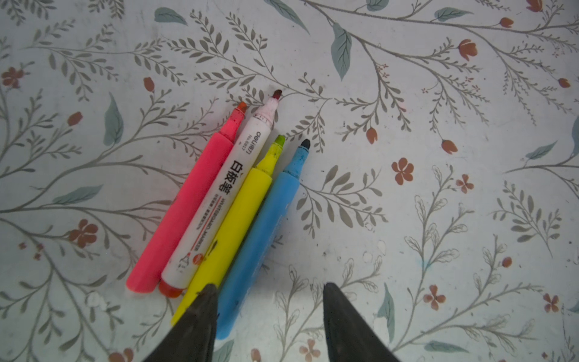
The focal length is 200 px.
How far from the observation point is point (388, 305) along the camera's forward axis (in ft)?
0.425

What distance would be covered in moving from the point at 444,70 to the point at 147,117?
0.700 ft

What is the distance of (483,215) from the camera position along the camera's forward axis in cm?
14.0

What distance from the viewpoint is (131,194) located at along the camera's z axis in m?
0.128

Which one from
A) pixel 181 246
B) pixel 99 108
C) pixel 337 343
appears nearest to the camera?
pixel 337 343

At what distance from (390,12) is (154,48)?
17.4cm

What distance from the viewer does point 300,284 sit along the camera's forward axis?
12.8 cm

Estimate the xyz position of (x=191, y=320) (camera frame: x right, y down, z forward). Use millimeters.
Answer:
(-27, 45, 69)

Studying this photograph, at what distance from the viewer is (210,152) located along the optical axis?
120mm

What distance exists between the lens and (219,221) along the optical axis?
11.6 cm

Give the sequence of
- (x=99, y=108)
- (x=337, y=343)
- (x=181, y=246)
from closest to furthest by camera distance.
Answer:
(x=337, y=343) < (x=181, y=246) < (x=99, y=108)

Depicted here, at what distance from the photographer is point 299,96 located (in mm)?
141

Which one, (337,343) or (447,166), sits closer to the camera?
(337,343)

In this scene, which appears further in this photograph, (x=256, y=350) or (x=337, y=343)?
(x=256, y=350)

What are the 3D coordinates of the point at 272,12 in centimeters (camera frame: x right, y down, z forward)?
(0.0, -11.3, 14.7)

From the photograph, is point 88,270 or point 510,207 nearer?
point 88,270

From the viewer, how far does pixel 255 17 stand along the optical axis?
5.74 inches

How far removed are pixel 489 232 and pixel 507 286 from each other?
0.034 meters

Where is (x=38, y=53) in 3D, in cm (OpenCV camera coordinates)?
(-15.6, -7.8, 13.4)

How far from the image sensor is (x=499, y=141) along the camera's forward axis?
0.481 ft

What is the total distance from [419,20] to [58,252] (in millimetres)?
287

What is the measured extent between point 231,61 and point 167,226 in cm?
10.9

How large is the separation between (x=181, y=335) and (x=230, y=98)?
122 millimetres
